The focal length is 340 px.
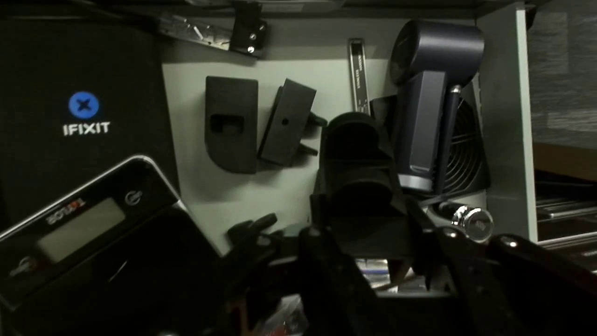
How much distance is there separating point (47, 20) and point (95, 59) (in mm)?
42

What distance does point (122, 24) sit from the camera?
0.284 m

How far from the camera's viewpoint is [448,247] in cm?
12.0

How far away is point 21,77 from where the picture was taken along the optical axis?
10.43 inches

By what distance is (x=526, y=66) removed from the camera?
1.141ft

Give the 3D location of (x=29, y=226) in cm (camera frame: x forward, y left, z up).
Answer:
(26.4, 20.9, -4.3)

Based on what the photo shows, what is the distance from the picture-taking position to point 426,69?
328mm

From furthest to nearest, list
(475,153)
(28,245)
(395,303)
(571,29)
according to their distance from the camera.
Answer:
(571,29) → (475,153) → (28,245) → (395,303)

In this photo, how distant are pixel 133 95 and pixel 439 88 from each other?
27.7 centimetres

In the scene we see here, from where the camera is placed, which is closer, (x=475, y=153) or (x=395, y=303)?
(x=395, y=303)

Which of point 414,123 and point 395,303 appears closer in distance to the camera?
point 395,303

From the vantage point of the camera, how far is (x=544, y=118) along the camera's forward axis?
142.6 cm

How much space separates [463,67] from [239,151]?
0.232 meters

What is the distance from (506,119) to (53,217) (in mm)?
436

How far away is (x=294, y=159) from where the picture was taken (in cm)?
35.0

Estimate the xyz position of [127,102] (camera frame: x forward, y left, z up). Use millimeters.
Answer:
(287, 145, 57)

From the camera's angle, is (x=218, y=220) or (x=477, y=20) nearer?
(x=218, y=220)

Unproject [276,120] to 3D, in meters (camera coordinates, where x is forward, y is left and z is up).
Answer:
(0.315, 0.021, 0.046)

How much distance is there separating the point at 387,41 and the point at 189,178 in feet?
0.827

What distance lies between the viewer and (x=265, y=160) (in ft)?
1.041

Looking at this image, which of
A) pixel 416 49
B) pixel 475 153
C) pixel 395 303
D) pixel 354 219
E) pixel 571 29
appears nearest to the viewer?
pixel 395 303

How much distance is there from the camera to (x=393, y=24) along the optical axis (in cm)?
37.0

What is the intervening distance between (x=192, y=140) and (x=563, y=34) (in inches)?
67.75
